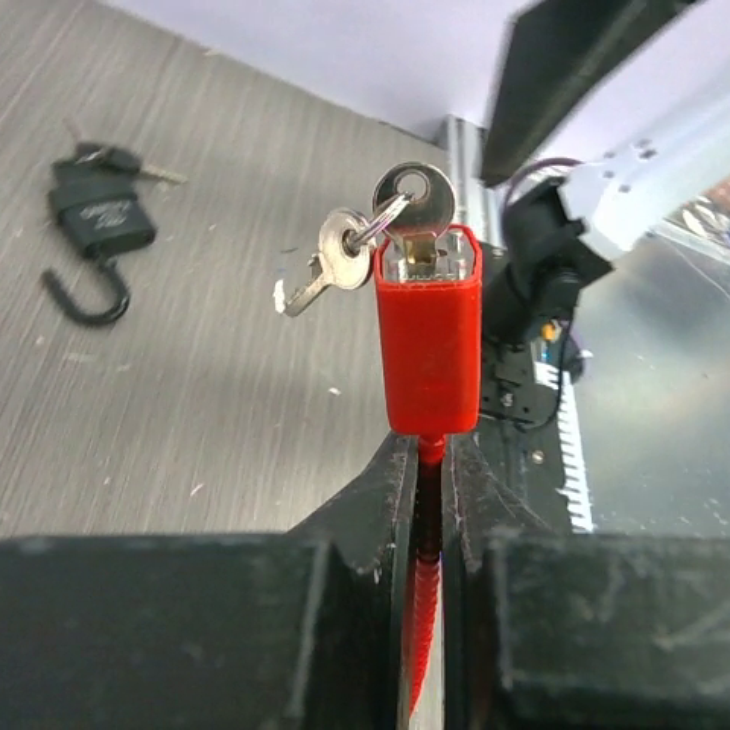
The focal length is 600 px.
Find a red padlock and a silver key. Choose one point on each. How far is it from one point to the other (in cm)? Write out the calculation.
Red padlock: pixel (428, 295), depth ≈ 9.6 cm
Silver key: pixel (336, 266), depth ≈ 11.2 cm
Gap in the image plane ≈ 1.9 cm
Depth gap = 11.2 - 9.6 = 1.6 cm
Straight-line distance = √(gap in the image plane² + depth gap²) = √(1.9² + 1.6²) = 2.5 cm
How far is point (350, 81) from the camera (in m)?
0.69
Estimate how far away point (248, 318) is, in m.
0.45
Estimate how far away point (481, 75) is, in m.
0.69
